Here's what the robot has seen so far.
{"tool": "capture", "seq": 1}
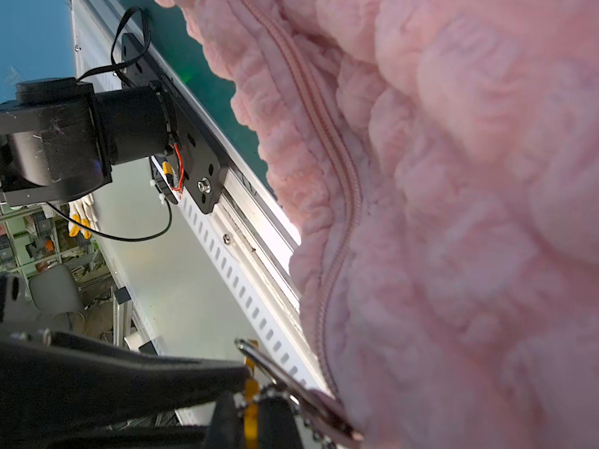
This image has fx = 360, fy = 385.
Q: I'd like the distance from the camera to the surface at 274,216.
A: ~26.2 cm
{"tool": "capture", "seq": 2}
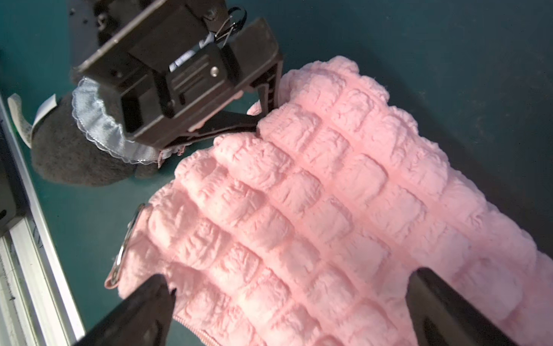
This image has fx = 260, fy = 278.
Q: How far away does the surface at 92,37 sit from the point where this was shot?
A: ~9.6 cm
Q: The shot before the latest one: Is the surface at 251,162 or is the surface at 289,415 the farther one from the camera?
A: The surface at 251,162
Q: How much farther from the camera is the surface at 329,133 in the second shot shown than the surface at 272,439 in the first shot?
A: 6.8 cm
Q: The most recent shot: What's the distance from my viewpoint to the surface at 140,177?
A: ~22.8 cm
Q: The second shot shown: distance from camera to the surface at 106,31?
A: ~9.5 cm
